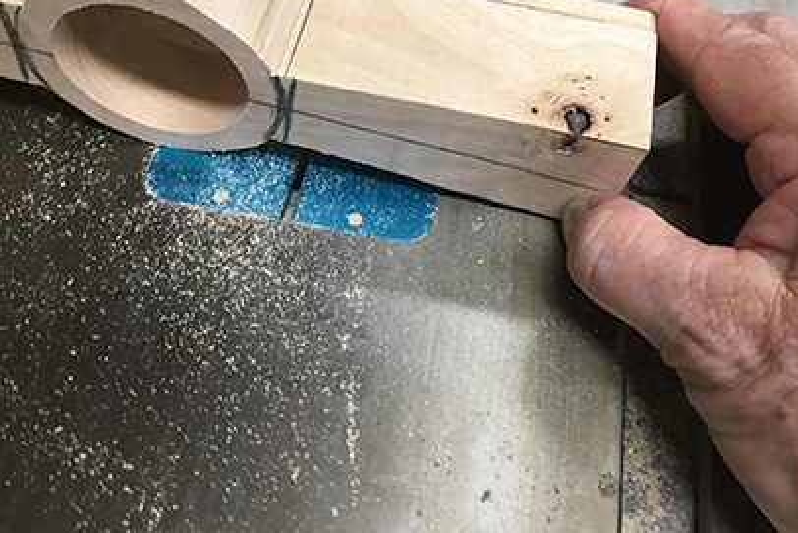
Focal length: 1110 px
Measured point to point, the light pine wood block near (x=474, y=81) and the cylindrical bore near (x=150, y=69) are 102 millimeters apart.
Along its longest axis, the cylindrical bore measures 62 millimeters.
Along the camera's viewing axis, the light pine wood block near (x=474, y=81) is 302 millimeters out.
